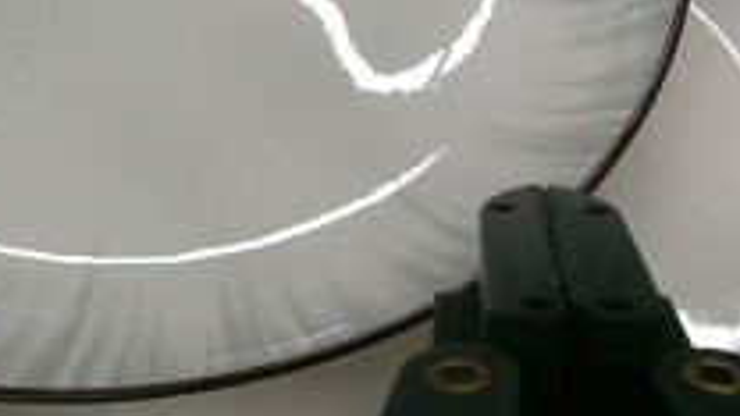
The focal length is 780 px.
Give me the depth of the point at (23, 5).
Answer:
Roughly 0.190 metres
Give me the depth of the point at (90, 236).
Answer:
Roughly 0.154 metres
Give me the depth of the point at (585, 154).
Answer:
Roughly 0.137 metres
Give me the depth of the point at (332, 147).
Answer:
Roughly 0.164 metres
